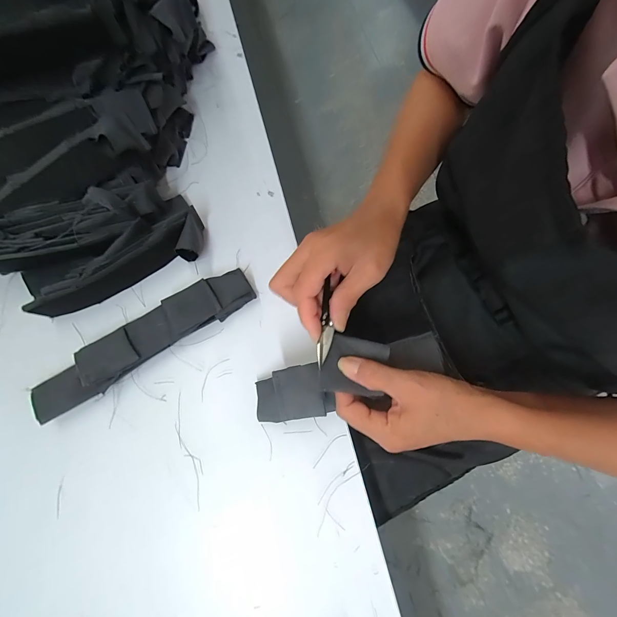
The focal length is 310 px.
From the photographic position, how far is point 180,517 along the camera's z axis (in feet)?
0.970

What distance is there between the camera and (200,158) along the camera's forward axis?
425mm

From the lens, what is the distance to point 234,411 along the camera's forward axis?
1.060 feet

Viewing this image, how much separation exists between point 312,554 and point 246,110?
0.567 meters

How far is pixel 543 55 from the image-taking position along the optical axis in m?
0.165

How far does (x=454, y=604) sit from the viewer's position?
0.933 metres

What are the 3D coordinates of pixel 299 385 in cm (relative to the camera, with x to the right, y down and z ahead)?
(-0.8, 6.8, 27.0)

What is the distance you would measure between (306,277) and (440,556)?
115.5 cm

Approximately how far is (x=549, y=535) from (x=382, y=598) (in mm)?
1167

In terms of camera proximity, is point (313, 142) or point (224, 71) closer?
point (224, 71)

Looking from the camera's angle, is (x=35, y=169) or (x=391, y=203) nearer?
(x=391, y=203)

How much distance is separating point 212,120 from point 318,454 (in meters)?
0.475

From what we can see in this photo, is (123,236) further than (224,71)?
No

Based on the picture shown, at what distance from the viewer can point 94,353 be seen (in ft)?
1.044

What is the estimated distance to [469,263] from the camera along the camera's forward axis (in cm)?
30.2

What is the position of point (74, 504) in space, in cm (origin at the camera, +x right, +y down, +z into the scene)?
(-22.4, 18.7, 29.3)

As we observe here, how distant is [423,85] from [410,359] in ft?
0.905

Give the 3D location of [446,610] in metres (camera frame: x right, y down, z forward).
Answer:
(0.413, 0.906, 0.922)

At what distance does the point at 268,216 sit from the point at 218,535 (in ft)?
1.180

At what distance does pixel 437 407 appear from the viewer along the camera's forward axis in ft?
0.670

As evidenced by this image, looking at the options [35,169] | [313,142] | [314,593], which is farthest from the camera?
[313,142]

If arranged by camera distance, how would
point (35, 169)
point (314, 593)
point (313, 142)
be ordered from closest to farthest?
point (314, 593)
point (35, 169)
point (313, 142)

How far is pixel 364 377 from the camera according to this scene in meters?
0.224
